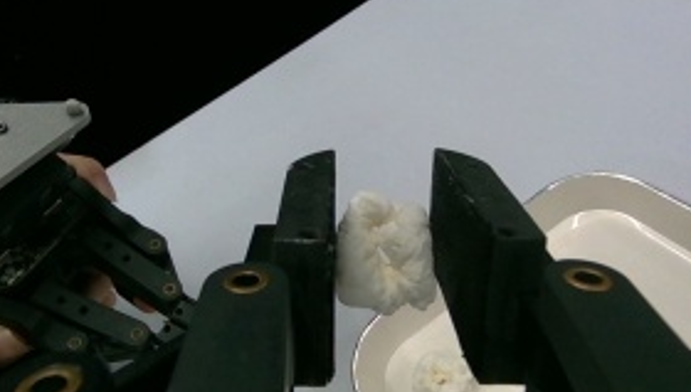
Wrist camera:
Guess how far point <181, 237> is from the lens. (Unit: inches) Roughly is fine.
Roughly 15 inches.

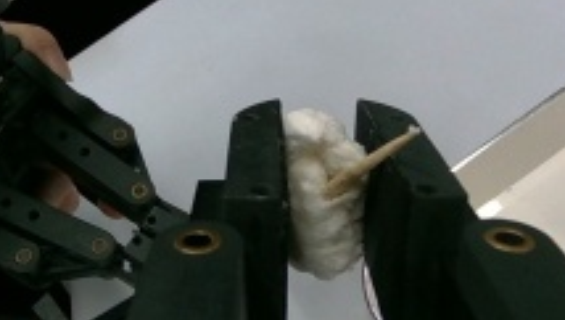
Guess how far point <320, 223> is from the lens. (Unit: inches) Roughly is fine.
Roughly 4 inches.

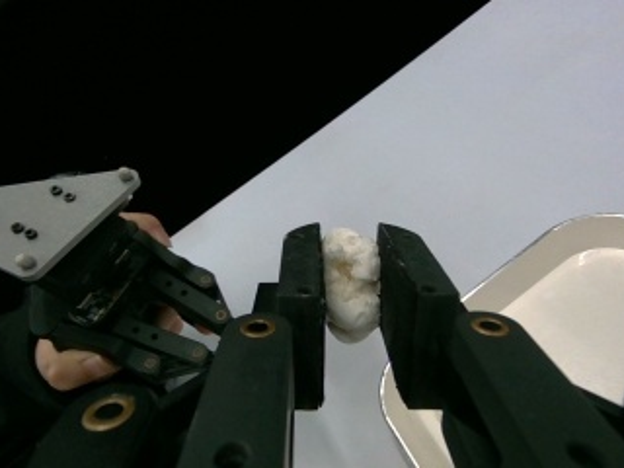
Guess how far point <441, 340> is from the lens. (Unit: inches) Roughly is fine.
Roughly 3 inches.

